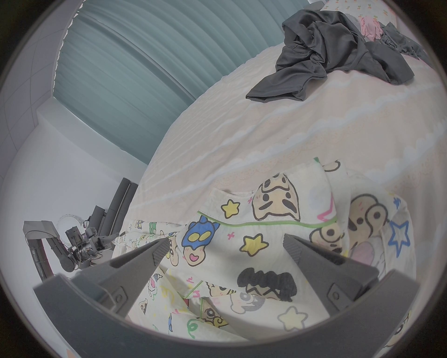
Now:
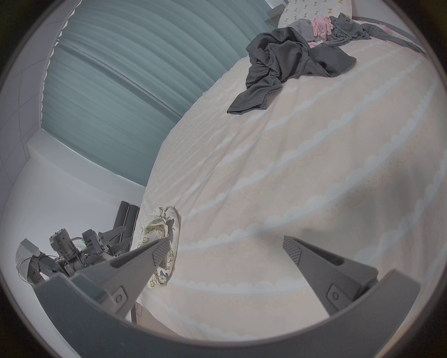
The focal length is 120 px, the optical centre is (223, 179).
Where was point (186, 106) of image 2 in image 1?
[202, 89]
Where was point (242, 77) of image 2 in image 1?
[270, 63]
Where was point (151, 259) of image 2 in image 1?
on the gripper
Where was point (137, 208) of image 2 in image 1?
[137, 187]
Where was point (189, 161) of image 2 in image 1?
[189, 152]
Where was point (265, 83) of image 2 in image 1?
[304, 68]
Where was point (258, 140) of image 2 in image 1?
[289, 145]
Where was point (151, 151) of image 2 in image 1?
[160, 131]
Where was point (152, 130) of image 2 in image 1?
[163, 110]
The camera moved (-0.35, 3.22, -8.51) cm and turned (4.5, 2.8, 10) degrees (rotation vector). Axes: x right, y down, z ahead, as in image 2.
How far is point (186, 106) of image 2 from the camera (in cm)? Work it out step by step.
Same point in image 1: (202, 89)
Lens distortion: too large to triangulate
Depth by eye ≈ 128.5 cm
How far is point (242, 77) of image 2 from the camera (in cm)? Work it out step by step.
Same point in image 1: (270, 63)
Lens distortion: too large to triangulate
Depth by eye ≈ 44.8 cm
